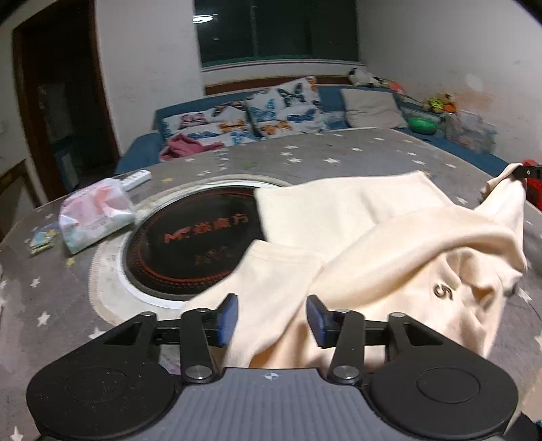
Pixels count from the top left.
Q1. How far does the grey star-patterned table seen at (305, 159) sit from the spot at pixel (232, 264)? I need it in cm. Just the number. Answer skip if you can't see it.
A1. 29.1

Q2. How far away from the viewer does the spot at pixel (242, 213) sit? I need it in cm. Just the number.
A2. 33.2

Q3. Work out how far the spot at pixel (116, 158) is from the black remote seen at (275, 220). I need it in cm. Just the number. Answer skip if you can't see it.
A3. skip

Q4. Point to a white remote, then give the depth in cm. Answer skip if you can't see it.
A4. (136, 178), 44.3 cm

